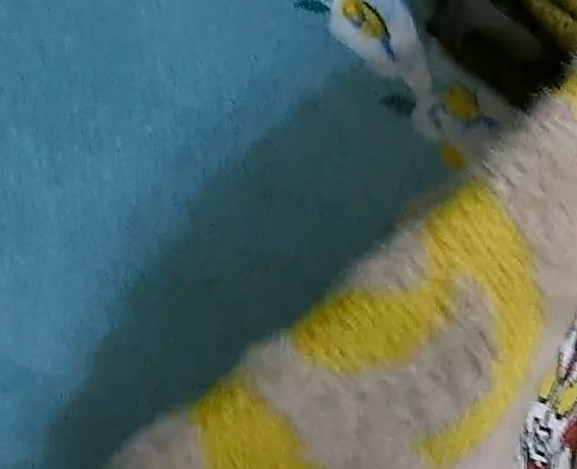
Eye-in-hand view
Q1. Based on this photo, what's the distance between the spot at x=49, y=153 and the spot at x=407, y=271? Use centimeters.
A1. They're about 10.4cm apart.

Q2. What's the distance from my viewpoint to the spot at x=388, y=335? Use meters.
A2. Its depth is about 0.129m.

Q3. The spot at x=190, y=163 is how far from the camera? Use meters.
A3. That's 0.166m.

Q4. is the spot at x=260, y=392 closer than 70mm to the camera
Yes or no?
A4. no

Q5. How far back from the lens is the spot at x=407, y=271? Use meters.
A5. 0.133m from the camera.

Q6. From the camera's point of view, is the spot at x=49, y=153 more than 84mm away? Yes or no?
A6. yes

